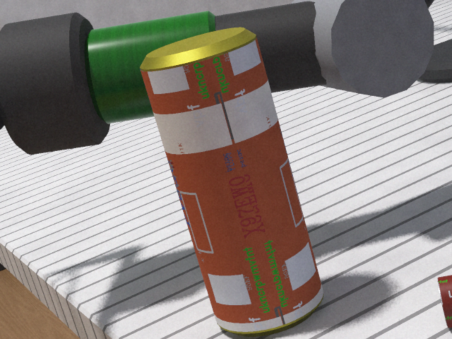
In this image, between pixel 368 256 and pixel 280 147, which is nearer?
pixel 280 147

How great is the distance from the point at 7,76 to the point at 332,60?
160 millimetres

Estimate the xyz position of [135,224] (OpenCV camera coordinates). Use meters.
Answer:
(-0.062, 0.038, 0.615)

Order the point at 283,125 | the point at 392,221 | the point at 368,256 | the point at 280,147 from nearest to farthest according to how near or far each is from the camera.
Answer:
the point at 280,147, the point at 368,256, the point at 392,221, the point at 283,125

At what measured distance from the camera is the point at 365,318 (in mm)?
393

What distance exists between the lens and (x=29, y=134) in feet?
1.48

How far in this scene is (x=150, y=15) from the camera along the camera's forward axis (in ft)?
12.83

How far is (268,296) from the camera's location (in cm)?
39.4

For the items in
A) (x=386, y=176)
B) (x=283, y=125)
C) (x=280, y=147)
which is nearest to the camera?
(x=280, y=147)

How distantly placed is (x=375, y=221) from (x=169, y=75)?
0.600 ft

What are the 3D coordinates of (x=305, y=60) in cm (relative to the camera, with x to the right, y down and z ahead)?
(4.0, -5.5, 44.5)

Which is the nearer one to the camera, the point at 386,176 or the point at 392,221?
the point at 392,221

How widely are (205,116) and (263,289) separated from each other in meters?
0.08

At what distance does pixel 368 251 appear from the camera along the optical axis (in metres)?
0.46

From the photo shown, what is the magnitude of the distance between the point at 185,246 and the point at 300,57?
0.16m

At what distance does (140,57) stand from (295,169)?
0.727ft

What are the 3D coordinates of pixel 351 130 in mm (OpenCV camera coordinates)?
(99, -31, 698)

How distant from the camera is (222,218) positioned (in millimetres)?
385

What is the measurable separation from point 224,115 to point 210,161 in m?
0.02

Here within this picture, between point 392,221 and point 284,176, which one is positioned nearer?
point 284,176

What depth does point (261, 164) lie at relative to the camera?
0.38 m

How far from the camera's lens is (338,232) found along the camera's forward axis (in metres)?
0.50

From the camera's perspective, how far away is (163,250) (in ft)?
1.80
